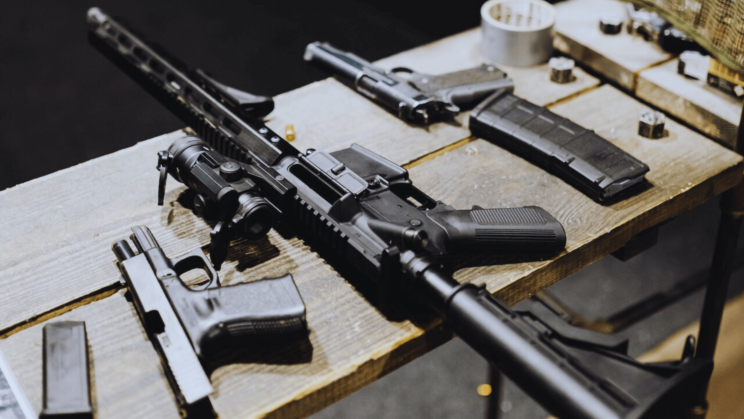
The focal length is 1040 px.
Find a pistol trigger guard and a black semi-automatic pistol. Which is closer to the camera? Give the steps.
Pistol trigger guard: pixel (196, 264), depth ~ 80.3 cm
Black semi-automatic pistol: pixel (410, 84), depth ~ 102.3 cm
Compare the depths: 80.3 < 102.3
Answer: pistol trigger guard
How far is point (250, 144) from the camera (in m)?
0.895
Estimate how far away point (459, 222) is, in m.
0.820
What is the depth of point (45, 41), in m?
1.317
